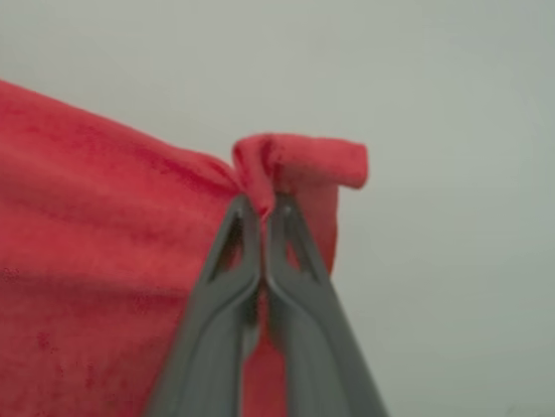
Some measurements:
[request] Judge whether the spot at (391, 372) lies more than 0.3 m away from the camera.
a. No
b. Yes
[reply] b. Yes
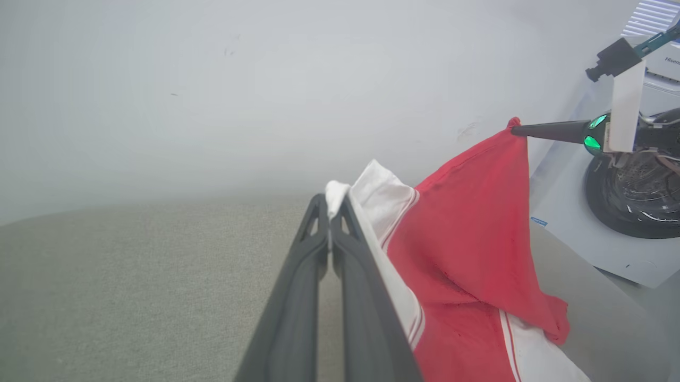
[request] Judge whether the spot at (141, 221) lies more than 1 m away from the camera.
a. No
b. Yes
[reply] a. No
